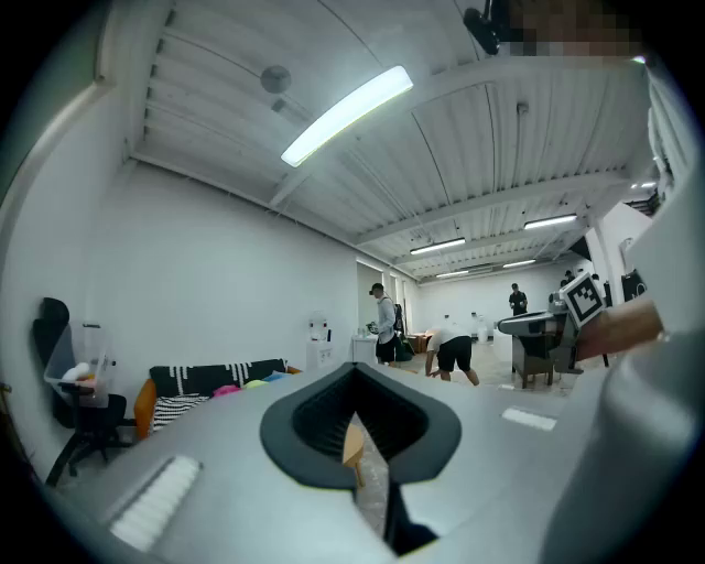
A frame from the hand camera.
**Question:** Can you tell how far point (x=422, y=176) is from the camera?
A: 0.87 m B: 1.86 m
**Answer:** B

**Question:** Need to know how much deeper point (x=354, y=243) is than point (x=302, y=136).
A: 3.97 m B: 2.43 m C: 1.49 m
**Answer:** B

**Question:** If you stretched a string from point (x=224, y=355) straight to point (x=328, y=311), how long would it be?
A: 1.72 m B: 1.01 m
**Answer:** A

**Question:** How far back from the lens is point (x=399, y=295)?
A: 5.27 m B: 3.11 m
**Answer:** A

**Question:** Which is closer to the camera if you compare point (x=328, y=311) and point (x=224, y=355)?
A: point (x=328, y=311) B: point (x=224, y=355)
**Answer:** B

**Question:** How far does point (x=300, y=172) lie from the point of view of this shot?
A: 10.01 m B: 2.90 m C: 1.56 m D: 5.39 m
**Answer:** C

**Question:** Point (x=399, y=295) is how far from point (x=300, y=172)?
A: 2.82 m B: 4.54 m
**Answer:** B

**Question:** If you measured straight from point (x=354, y=243) to point (x=302, y=136) with a ruler, what would you get?
A: 1.70 m B: 2.49 m
**Answer:** B

